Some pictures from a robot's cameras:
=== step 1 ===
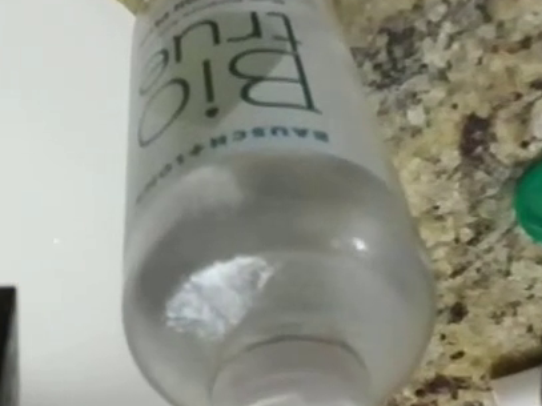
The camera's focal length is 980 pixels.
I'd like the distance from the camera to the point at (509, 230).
13.2in

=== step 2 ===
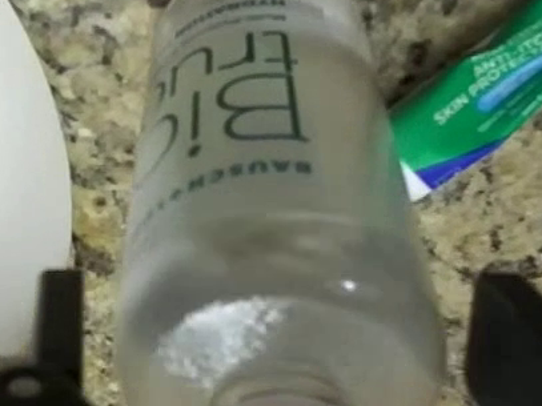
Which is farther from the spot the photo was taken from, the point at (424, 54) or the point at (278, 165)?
the point at (424, 54)

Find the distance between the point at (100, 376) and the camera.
13.3in

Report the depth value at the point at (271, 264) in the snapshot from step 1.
6.6in

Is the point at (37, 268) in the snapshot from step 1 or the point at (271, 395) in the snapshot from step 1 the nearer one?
the point at (271, 395) in the snapshot from step 1

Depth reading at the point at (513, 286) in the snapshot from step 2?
6.4in

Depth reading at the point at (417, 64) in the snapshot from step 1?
11.7in

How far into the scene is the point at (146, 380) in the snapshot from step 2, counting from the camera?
6.7in

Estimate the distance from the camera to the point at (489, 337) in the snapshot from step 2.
6.5in

